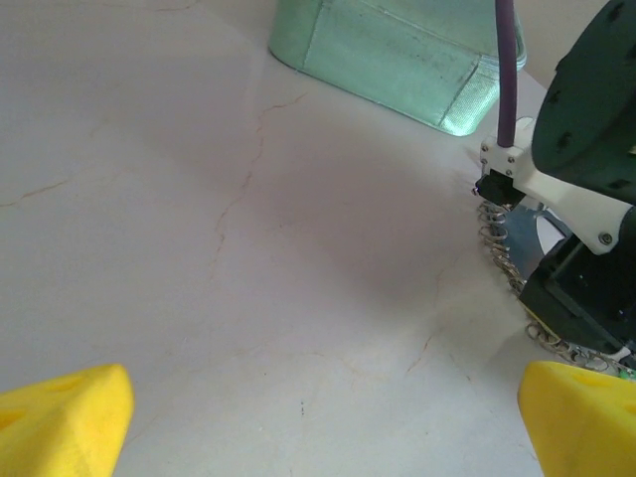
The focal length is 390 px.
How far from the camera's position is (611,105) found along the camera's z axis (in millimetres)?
100

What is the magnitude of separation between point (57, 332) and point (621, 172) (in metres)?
0.246

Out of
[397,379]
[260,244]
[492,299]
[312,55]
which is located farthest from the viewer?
[312,55]

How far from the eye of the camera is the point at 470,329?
282 millimetres

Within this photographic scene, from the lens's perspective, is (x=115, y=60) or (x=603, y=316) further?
(x=115, y=60)

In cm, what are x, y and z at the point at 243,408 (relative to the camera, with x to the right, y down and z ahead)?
(-4.0, 9.1, 20.6)

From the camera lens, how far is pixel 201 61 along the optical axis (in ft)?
1.216

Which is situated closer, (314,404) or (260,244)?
(314,404)

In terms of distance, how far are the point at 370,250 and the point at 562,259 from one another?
131mm

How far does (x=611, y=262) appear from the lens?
182mm

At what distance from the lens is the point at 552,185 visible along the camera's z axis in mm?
186

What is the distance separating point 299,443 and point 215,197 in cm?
17.1

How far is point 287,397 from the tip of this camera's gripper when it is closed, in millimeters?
135

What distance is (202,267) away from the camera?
24.6 centimetres

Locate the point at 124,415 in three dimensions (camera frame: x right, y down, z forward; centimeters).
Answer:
(-4.7, 4.3, 9.3)

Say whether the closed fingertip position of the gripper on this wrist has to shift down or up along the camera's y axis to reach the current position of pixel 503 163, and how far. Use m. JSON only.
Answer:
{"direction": "up", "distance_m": 0.072}

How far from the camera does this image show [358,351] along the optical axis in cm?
24.5

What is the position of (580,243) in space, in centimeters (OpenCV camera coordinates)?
(12.8, 0.3, 18.9)

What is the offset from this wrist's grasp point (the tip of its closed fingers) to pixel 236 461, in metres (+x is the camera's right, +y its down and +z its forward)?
(-0.042, 0.075, 0.098)

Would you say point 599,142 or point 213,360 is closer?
point 599,142

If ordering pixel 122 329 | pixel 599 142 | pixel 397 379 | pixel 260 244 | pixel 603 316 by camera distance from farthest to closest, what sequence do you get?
pixel 260 244 → pixel 397 379 → pixel 122 329 → pixel 603 316 → pixel 599 142

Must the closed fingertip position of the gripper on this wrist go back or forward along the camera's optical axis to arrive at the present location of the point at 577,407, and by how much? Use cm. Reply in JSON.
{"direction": "back", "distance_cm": 1.9}

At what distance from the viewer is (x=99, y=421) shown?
0.083 m

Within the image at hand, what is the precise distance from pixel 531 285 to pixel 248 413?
17.1 centimetres

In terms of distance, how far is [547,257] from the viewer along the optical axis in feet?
0.683

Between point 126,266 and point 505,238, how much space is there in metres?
0.307

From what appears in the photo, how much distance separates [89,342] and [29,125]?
0.170 m
